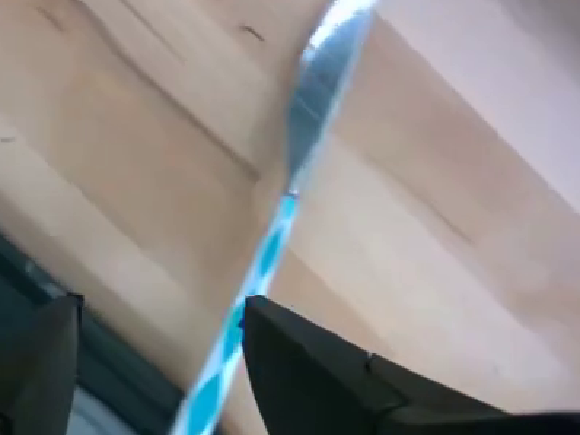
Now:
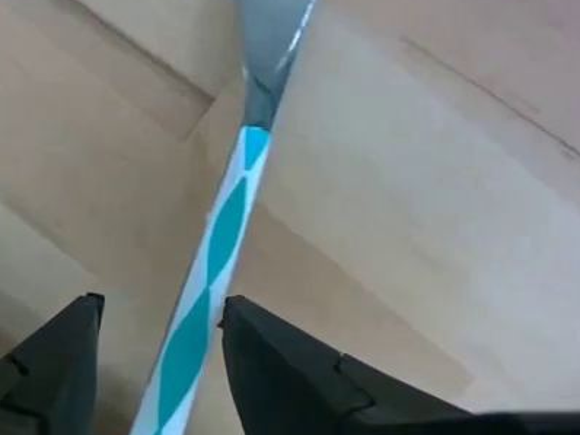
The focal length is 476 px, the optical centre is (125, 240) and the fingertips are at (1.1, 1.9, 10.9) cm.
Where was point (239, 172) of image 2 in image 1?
[284, 222]
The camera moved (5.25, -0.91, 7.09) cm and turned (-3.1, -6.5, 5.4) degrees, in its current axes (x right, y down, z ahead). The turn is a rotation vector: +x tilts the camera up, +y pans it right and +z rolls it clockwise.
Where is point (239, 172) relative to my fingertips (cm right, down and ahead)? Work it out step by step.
Match in image 1: (284, 222)
Lens distortion: small
With the camera's turn undone = (284, 222) rotated by (3.1, 6.5, -5.4) degrees = (344, 176)
Parallax in x = 344 - 239 = 105 px
Pixels from centre = 344 - 125 = 219 px
Depth = (focal length * move right - pixels from centre * move ahead) / parallax = (476 * 5.25 - 219 * 7.09) / 105 = (2499 - 1552.71) / 105 = 946.29 / 105 = 9.0 cm
Right of the camera = (x - centre x) * depth / focal length = (239 - 125) * 9.0 / 476 = 2.2 cm
Down from the camera = (y - centre y) * depth / focal length = (172 - 240) * 9.0 / 476 = -1.3 cm
From the fingertips = (right, down, depth) - fingertips = (2.2, -1.3, 9.0) - (1.1, 1.9, 10.9) = (1.1, -3.2, -1.9) cm
Would the fingertips close on that exact spot? no
